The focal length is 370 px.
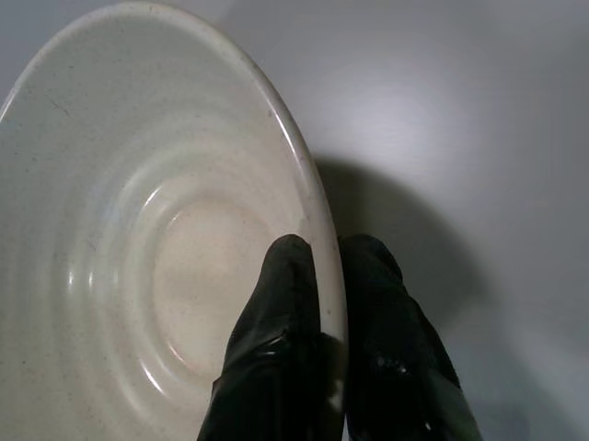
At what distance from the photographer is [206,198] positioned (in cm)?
13.6

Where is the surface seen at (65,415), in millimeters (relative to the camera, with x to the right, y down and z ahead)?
(-94, 82, 153)

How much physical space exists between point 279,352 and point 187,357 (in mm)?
103

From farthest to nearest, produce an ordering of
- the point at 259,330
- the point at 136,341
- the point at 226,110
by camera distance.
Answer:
the point at 136,341 → the point at 226,110 → the point at 259,330

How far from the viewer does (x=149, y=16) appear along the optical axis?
0.09m

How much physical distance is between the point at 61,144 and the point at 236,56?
114mm

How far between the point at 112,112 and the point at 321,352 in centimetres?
12.1

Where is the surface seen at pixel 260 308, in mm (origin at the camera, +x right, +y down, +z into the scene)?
(-6, 17, 68)

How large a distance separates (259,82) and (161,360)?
125mm

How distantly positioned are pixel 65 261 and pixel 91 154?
49 millimetres

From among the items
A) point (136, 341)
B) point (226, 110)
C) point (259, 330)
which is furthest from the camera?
point (136, 341)

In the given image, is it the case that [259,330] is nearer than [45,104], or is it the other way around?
[259,330]

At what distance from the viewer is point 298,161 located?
7.0cm

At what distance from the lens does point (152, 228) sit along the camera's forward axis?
0.15 meters

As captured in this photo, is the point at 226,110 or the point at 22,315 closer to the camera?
the point at 226,110

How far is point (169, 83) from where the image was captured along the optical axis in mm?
120

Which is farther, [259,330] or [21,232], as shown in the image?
[21,232]

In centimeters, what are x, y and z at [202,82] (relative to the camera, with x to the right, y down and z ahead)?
(-2.7, -4.0, 11.1)

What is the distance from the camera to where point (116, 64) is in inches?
4.86

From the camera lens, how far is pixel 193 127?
0.420ft

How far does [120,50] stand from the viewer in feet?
0.38

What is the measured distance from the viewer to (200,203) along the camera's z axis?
13.8 centimetres

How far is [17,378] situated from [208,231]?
0.11m
